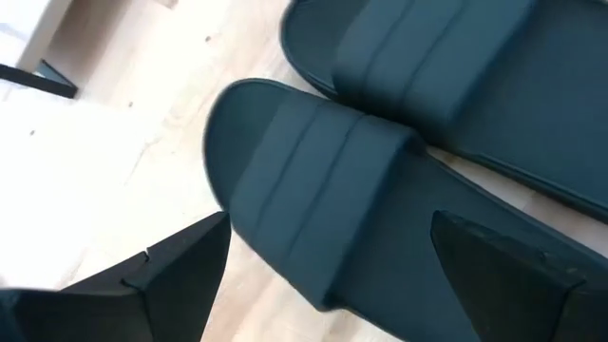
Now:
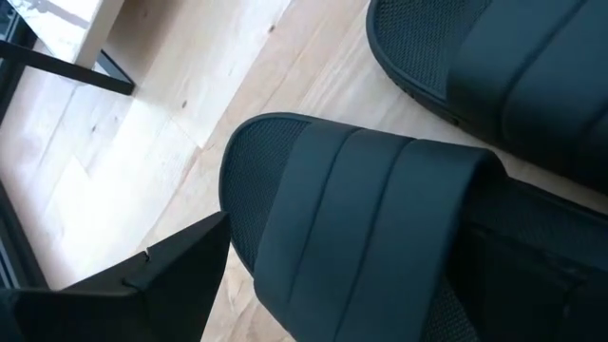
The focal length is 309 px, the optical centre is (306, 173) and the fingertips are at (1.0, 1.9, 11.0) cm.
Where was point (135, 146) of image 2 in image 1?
[81, 144]
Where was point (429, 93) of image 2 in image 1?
[324, 84]
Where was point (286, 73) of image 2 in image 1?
[221, 75]
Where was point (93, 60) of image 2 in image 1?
[34, 67]
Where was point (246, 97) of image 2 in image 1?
[188, 96]
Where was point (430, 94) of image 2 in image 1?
[324, 85]
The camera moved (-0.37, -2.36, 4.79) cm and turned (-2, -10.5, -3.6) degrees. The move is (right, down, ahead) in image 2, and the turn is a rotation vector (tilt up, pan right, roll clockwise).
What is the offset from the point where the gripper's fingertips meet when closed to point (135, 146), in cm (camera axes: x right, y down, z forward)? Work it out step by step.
Match in image 1: (81, 144)
Lens distortion: small, but there's too little parallax to triangulate reliably
Depth by eye: about 25.5 cm
Right of the camera: about -14.3 cm
Down from the camera: about -2.3 cm
From the fingertips = (right, down, depth) - fingertips = (-14.3, -2.3, 25.5) - (1.0, 1.9, 11.0) = (-15.3, -4.2, 14.5) cm
Is that point where the fingertips would close? no
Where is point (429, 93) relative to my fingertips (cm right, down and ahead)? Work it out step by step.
Match in image 1: (324, 84)
Lens distortion: small
Corrected for the turn = (324, 84) rotated by (2, 10.5, 3.6) degrees = (389, 72)
Shift in x = 389 - 429 = -40 px
Pixels from centre = 389 - 306 = 83 px
Depth = (focal length * move right - pixels from centre * move ahead) / shift = (309 * (-0.37) - 83 * 4.79) / (-40) = (-114.33 - 397.57) / (-40) = -511.9 / (-40) = 12.8 cm
Right of the camera = (x - centre x) * depth / focal length = (429 - 306) * 12.8 / 309 = 5.1 cm
Down from the camera = (y - centre y) * depth / focal length = (93 - 173) * 12.8 / 309 = -3.3 cm
From the fingertips = (right, down, depth) - fingertips = (5.1, -3.3, 12.8) - (1.0, 1.9, 11.0) = (4.1, -5.2, 1.8) cm
Is that point where the fingertips would close? no
